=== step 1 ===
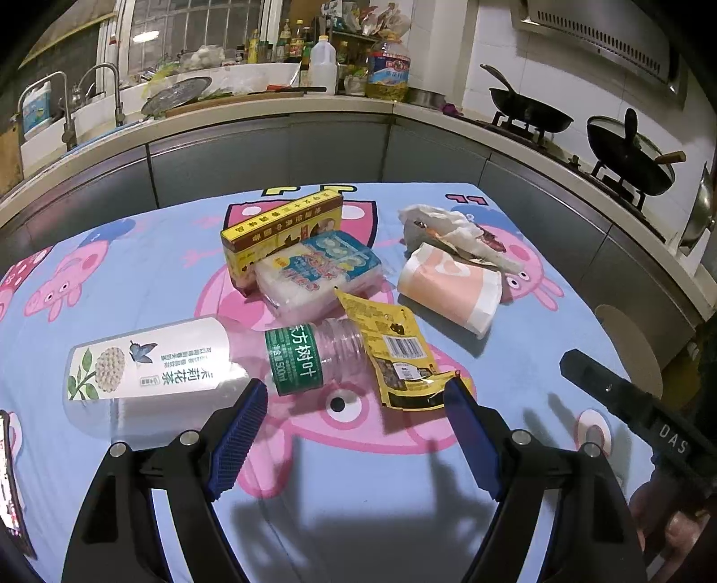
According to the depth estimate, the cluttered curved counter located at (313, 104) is 61 cm from the camera.
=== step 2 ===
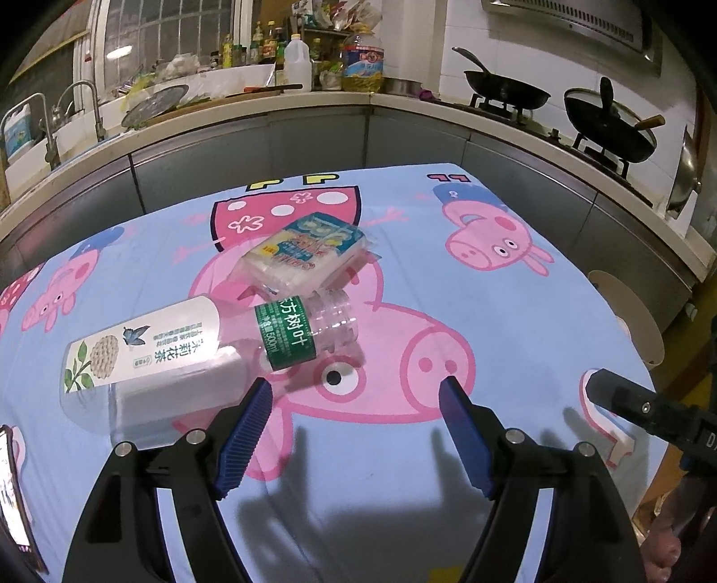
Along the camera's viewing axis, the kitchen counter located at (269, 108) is 58 cm out.
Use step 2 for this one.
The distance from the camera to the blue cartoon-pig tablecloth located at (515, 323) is 23 cm.
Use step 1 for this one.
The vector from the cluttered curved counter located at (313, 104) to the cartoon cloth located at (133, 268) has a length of 65 cm.
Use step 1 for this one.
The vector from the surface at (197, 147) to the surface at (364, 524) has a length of 75 cm.
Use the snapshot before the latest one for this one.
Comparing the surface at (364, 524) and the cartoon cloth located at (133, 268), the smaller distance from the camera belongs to the surface at (364, 524).
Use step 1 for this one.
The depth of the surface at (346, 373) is 16 cm.
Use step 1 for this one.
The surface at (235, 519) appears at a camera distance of 12 cm.
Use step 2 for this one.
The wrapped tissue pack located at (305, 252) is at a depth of 21 cm.
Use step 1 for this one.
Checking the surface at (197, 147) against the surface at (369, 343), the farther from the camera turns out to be the surface at (197, 147).
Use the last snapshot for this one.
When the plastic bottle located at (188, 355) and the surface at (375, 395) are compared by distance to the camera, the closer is the plastic bottle located at (188, 355).
